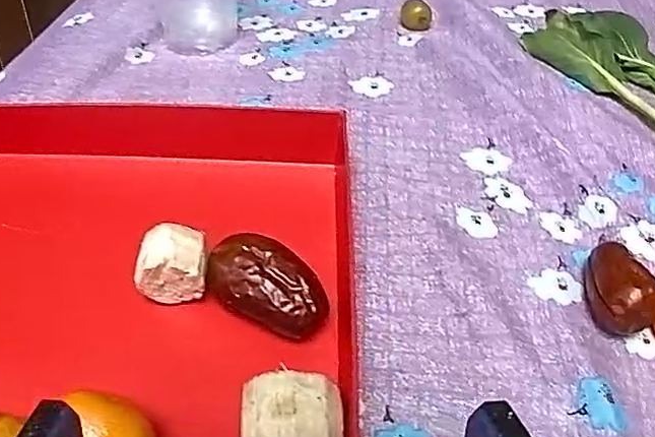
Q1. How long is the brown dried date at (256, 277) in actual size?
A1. 5.2 cm.

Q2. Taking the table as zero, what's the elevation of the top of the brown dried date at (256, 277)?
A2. 3.1 cm.

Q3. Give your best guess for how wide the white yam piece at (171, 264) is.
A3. 2.7 cm.

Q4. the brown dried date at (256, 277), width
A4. 3.1 cm.

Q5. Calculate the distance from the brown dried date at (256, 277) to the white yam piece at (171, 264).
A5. 3.4 cm.

